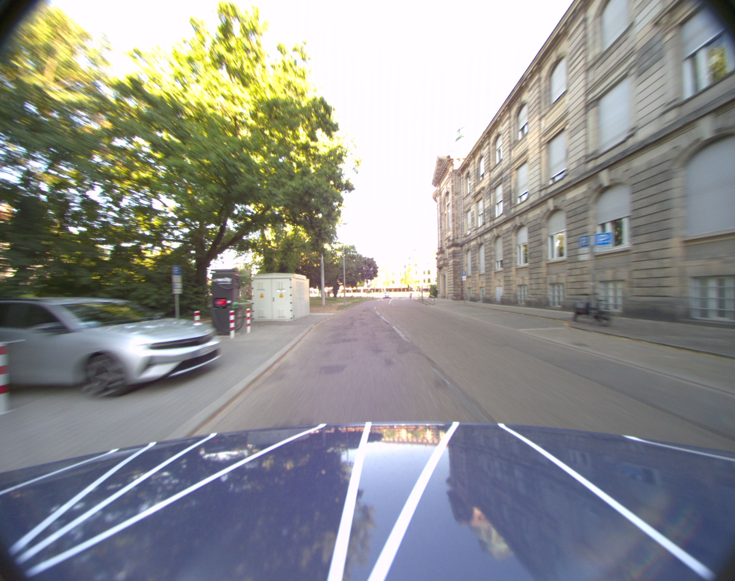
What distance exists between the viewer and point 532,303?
1693 cm

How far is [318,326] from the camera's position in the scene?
12.8 metres

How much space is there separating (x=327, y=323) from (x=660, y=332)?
12760 millimetres

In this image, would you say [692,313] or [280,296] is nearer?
[692,313]

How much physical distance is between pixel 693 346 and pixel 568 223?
364 inches

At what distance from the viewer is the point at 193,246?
48.5 feet

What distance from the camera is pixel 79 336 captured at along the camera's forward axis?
3937 mm

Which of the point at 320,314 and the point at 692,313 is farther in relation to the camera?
the point at 320,314

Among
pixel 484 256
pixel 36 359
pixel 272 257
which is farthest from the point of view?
pixel 484 256

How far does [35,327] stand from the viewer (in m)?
4.19

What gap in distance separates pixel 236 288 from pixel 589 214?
1624 cm

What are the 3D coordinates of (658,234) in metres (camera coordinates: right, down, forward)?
(10.60, -2.17, 9.46)

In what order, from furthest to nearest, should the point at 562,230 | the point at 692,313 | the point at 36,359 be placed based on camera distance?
1. the point at 562,230
2. the point at 692,313
3. the point at 36,359

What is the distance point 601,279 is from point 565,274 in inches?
91.7

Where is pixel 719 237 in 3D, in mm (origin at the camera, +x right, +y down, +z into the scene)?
(10880, -1723, 8015)

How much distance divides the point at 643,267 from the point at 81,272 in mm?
20095

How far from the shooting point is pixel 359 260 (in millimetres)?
49304

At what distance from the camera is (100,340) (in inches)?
153

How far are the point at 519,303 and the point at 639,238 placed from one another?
948 cm

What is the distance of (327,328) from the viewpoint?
11.9 metres

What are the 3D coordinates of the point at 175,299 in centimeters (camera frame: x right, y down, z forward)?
(-939, 30, 1256)

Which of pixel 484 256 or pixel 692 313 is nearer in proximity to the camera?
pixel 692 313

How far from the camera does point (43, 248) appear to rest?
7.37 meters
